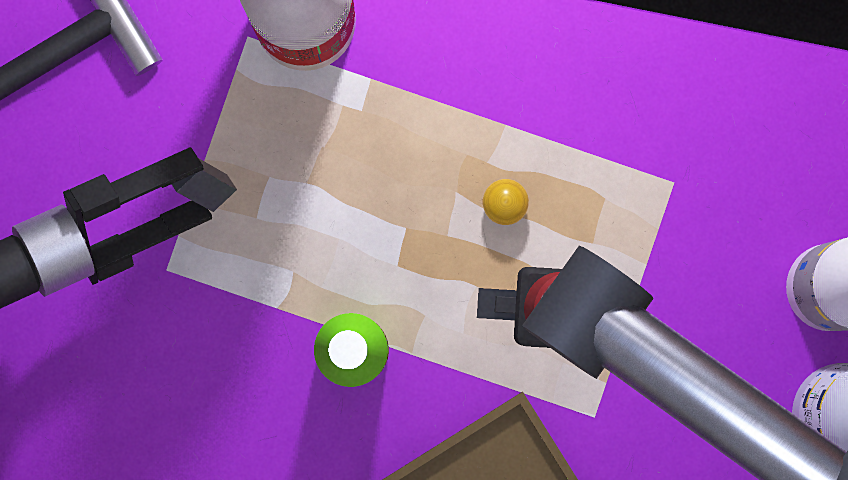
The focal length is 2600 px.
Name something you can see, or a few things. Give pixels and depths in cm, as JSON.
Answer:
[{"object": "block", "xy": [206, 187], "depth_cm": 216.1}, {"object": "ball", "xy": [505, 202], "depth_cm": 221.9}]

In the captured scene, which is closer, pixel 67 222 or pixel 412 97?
pixel 67 222

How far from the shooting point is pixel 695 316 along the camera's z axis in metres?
2.256

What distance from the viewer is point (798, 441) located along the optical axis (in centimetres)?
166.0

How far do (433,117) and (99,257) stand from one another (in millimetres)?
318

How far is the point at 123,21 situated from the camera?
88.10 inches

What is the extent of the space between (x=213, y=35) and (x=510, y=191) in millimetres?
294

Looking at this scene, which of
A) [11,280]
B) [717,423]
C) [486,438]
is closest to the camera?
[717,423]

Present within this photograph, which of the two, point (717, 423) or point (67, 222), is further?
point (67, 222)

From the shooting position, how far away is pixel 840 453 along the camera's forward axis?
1.657m

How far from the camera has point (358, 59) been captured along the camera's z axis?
2.264 meters

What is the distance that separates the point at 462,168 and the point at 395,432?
23.6 centimetres

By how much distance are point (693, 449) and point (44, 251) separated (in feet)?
1.921

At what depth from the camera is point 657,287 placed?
2257 mm

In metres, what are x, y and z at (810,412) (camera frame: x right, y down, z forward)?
(0.319, 0.142, 2.149)

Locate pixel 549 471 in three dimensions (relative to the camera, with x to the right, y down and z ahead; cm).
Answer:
(10.8, 20.0, 224.6)

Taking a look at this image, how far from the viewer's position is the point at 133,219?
7.405ft

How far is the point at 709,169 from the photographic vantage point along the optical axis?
2261 millimetres
